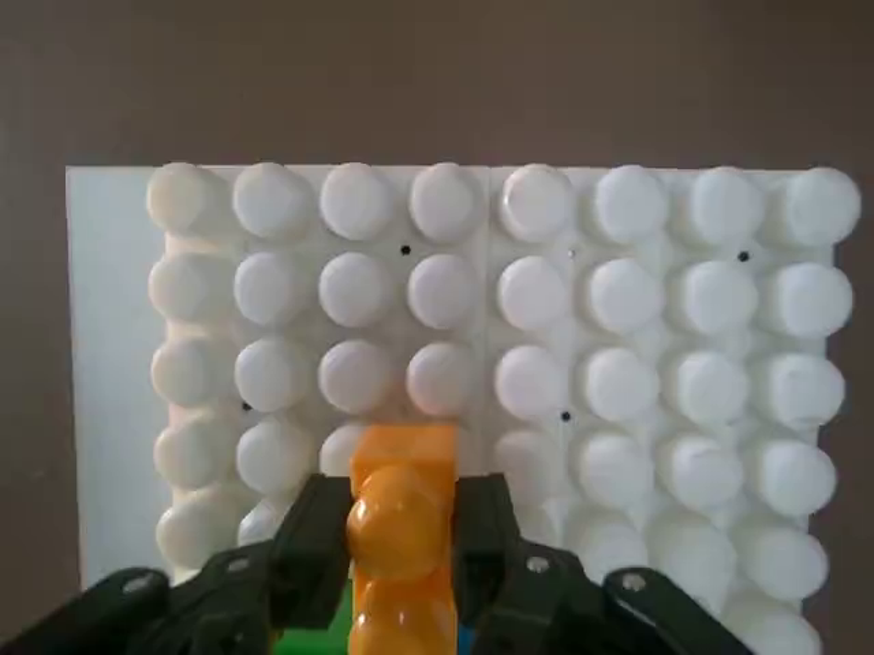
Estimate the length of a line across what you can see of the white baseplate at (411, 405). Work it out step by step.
True size ≈ 23.7 cm
Endpoints: (168, 402), (834, 412)
Apparent size = √((834 − 168)² + (412 − 402)²) = 666 px
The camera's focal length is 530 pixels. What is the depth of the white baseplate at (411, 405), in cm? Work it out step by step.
Depth = focal length × true size / apparent size = 530 × 23.7 / 666 = 18.9 cm
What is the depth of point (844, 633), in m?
0.225
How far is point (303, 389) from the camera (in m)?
0.194
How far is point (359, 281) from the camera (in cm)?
18.7
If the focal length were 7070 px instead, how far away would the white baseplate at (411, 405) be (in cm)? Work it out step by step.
Depth = focal length × true size / apparent size = 7070 × 23.7 / 666 = 251.6 cm
